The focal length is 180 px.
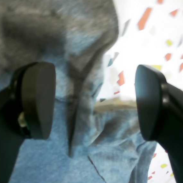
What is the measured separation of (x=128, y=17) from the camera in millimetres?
150

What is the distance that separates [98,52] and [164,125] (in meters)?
0.09

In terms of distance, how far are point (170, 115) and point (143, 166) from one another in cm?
18.0

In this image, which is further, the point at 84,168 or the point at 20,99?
the point at 84,168

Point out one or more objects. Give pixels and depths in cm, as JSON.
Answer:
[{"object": "shirt", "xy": [83, 155], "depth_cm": 20.1}]

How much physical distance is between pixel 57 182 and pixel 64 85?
0.426 ft

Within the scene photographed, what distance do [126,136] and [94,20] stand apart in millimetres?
125

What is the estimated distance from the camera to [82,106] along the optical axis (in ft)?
0.56

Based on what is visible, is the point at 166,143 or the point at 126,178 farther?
the point at 126,178

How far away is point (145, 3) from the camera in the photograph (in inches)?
5.84

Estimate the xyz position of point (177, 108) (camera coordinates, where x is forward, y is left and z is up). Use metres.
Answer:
(0.076, -0.038, -0.007)

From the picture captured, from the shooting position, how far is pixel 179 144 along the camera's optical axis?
74 millimetres

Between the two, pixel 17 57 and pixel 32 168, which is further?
pixel 32 168

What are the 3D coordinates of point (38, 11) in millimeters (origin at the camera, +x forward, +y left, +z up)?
(129, 39, 59)

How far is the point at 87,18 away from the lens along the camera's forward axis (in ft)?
0.46

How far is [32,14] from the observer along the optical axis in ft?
0.42

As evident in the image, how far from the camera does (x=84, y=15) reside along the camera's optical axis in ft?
0.46

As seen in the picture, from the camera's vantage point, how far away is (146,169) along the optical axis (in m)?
0.23
